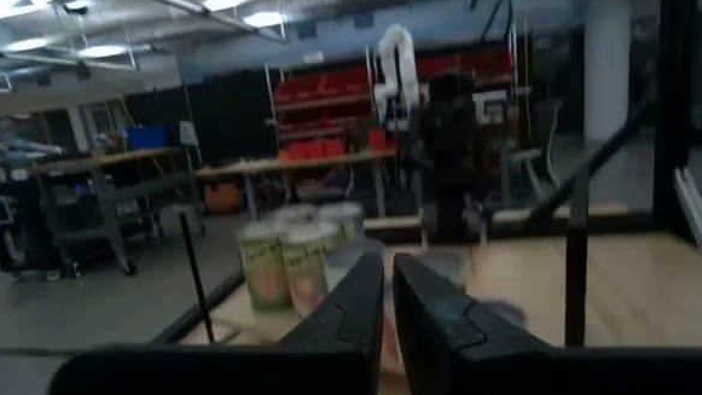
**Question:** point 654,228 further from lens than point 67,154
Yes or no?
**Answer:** No.

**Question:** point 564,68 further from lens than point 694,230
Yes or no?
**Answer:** Yes.

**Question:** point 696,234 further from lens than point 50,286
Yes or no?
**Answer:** No.

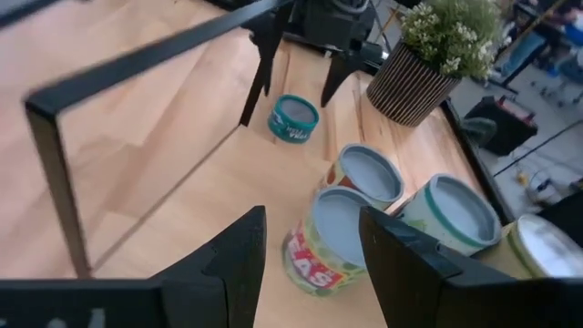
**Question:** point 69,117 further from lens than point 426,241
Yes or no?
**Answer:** Yes.

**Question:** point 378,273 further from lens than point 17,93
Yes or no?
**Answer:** No.

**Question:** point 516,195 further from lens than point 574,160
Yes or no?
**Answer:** No.

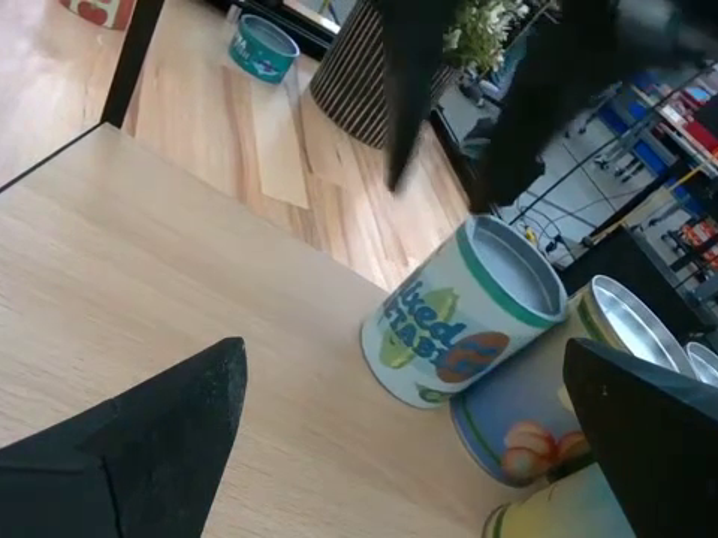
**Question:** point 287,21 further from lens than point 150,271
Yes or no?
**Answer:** Yes.

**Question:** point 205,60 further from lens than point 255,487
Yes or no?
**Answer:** Yes.

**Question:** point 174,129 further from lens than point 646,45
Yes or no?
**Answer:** Yes.

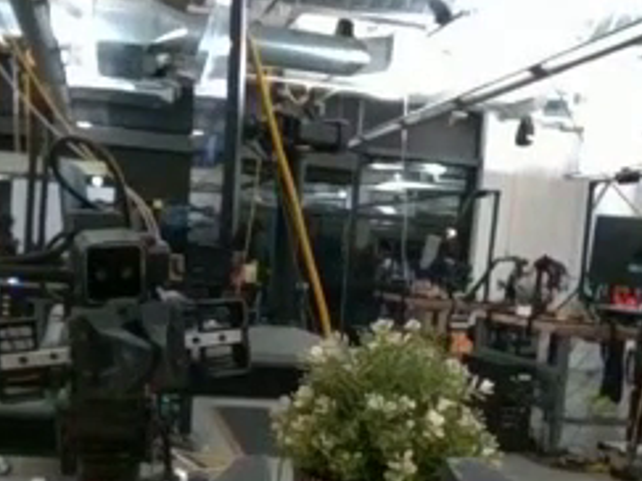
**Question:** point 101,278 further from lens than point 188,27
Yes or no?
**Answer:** No.

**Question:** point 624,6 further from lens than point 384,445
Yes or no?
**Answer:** Yes.

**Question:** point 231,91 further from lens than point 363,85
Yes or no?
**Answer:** No.

